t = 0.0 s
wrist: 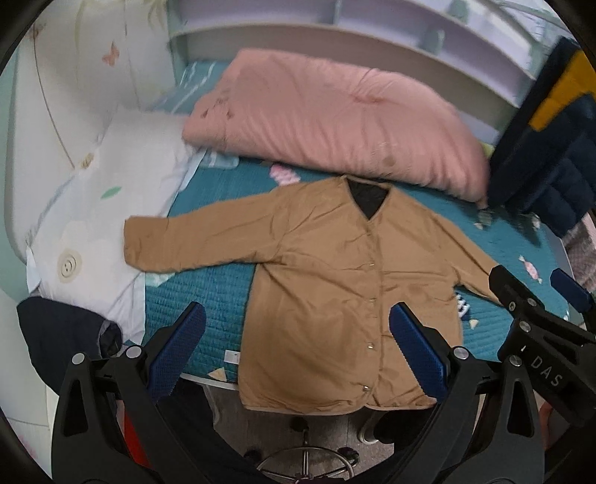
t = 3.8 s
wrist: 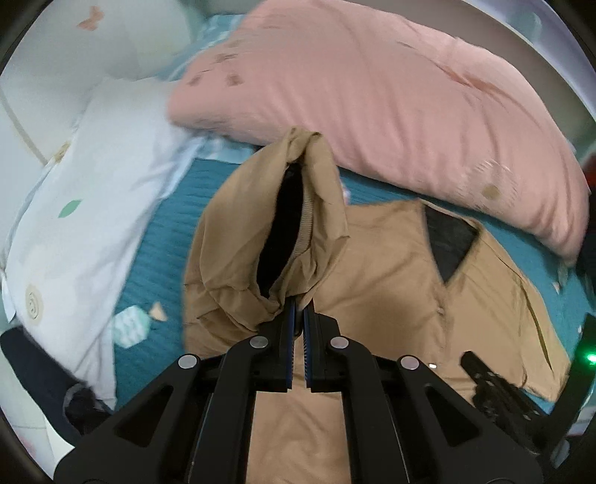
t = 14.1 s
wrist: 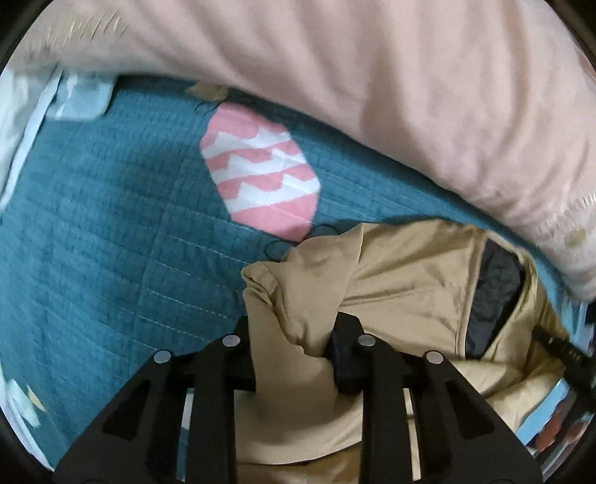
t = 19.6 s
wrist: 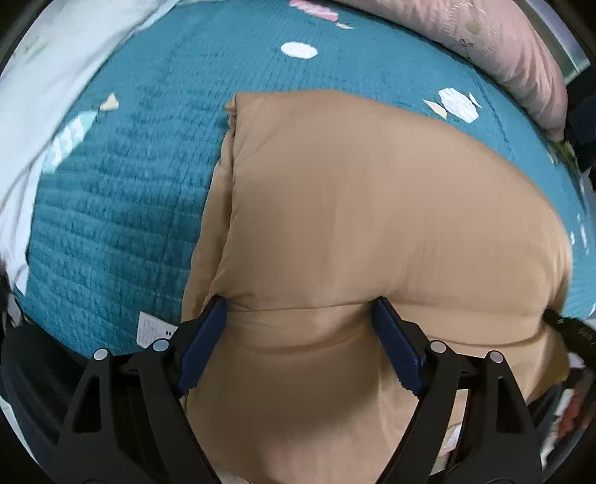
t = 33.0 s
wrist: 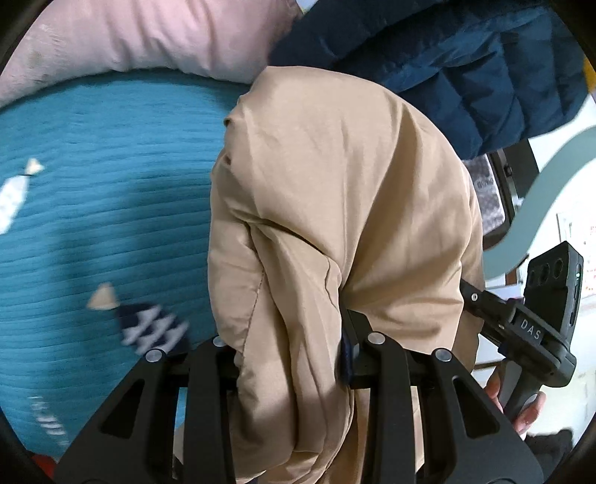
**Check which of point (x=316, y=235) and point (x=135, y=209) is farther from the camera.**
Point (x=135, y=209).

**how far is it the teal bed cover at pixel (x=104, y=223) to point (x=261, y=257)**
Roughly 26.0 cm.

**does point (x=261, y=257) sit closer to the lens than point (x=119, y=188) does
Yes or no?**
Yes.

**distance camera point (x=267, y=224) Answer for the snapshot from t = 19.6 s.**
Roughly 10.7 cm.

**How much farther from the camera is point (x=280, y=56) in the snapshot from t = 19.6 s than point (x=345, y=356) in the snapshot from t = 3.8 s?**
12.4 cm.

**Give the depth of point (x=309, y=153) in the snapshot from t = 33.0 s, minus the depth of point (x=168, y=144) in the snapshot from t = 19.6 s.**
-5.6 cm.

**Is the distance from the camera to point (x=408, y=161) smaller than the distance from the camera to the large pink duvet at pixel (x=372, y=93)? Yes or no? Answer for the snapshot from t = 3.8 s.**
No.

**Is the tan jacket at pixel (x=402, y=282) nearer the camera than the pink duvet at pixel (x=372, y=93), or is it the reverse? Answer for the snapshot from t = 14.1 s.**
The pink duvet.

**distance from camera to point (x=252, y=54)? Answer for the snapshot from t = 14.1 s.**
Roughly 6.8 cm.

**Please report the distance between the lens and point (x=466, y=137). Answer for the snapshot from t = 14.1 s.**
Roughly 7.6 cm.

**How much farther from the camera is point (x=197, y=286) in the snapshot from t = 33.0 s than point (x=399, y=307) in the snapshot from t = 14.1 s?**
13.9 cm.

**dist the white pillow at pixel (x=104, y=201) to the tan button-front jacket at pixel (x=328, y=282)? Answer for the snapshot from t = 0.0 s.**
Roughly 55.4 cm.

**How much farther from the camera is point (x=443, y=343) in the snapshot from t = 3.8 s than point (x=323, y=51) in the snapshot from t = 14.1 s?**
18.7 cm.

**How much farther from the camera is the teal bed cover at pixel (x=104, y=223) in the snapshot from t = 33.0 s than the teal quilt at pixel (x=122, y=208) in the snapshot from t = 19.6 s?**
7.5 cm.

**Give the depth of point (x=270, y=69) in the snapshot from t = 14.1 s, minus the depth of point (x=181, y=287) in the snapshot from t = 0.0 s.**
-34.5 cm.

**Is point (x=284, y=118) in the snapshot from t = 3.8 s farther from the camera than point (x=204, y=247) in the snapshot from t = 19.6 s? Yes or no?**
Yes.

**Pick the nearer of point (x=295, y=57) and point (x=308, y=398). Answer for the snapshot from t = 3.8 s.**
Point (x=308, y=398).

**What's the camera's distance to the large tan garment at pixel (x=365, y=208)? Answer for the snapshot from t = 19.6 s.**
Roughly 10.8 cm.

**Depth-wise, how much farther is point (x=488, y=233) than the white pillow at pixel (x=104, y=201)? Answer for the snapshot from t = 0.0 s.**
Roughly 17.8 cm.

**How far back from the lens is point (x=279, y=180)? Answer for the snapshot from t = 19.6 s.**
Roughly 10.8 cm.

